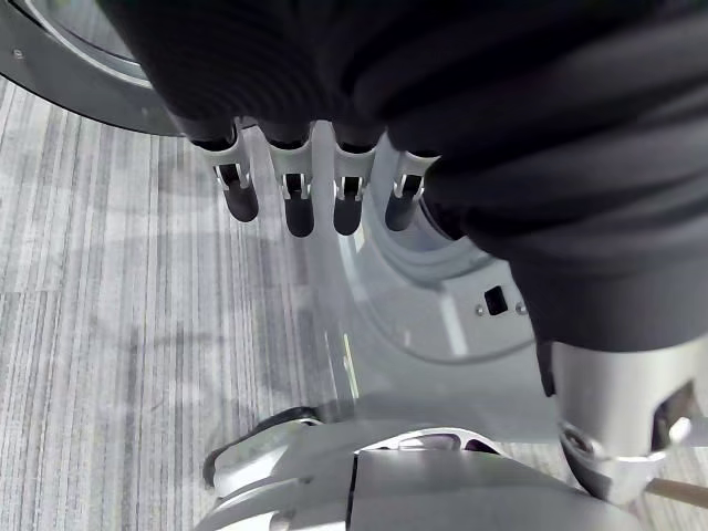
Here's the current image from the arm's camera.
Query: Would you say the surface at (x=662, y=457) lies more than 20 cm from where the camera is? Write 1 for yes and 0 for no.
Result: 0
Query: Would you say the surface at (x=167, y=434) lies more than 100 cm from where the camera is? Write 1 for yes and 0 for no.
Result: 0
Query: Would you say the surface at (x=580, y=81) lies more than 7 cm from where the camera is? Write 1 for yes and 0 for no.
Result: 0
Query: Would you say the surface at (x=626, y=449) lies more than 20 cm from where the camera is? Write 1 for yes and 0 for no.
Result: 0
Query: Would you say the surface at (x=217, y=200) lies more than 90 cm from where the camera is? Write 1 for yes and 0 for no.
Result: 0
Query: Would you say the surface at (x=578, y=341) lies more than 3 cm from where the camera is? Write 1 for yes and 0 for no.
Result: 1
